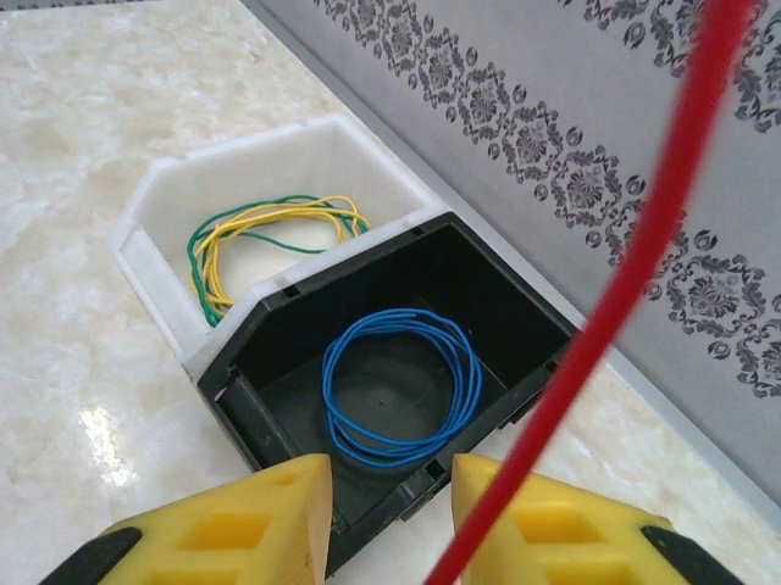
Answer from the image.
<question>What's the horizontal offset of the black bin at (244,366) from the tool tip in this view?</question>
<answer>Probably 0.08 m to the left.</answer>
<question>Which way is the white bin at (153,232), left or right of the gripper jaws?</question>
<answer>Left.</answer>
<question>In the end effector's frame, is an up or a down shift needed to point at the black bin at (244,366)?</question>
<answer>It's down.</answer>
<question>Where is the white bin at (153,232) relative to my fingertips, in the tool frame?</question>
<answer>You'd move 0.15 m to the left, 0.02 m down and 0.23 m forward.</answer>
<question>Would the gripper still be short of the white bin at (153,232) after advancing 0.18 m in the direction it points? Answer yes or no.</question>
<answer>yes</answer>
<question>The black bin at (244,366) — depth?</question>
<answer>About 0.26 m.</answer>
